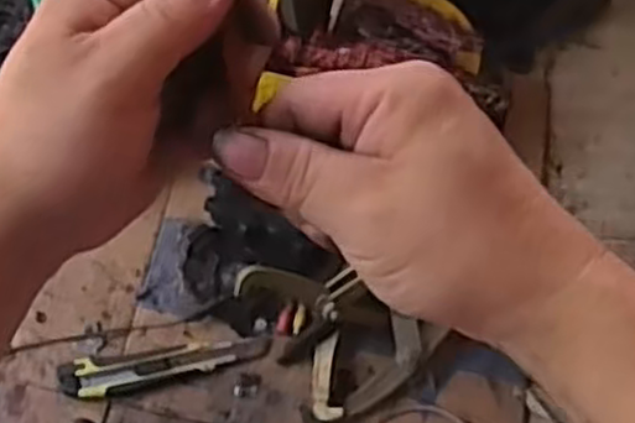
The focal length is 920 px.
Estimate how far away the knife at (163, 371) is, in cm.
83.0
